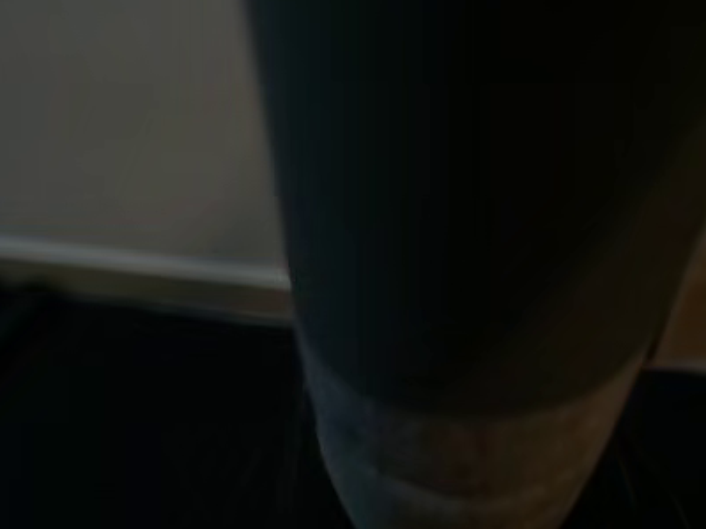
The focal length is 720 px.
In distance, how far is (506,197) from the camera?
0.048m

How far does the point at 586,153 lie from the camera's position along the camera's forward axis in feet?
0.150

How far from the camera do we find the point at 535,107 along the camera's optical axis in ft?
0.146

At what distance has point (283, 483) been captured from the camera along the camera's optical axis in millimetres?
65

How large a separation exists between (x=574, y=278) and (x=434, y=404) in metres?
0.017

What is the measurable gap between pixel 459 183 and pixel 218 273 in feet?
2.856

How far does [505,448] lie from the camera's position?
60 millimetres

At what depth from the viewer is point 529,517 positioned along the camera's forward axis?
0.061 meters

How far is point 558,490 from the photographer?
6.1 cm

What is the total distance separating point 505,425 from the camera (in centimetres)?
6.0

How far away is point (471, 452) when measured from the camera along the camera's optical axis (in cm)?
6.0

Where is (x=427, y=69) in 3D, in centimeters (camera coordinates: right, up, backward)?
(0.5, 1.2, -4.6)

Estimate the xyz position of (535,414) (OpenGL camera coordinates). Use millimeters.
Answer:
(15, -13, -60)

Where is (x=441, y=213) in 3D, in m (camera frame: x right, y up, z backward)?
(0.006, 0.004, -0.051)

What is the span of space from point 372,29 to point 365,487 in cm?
3.7
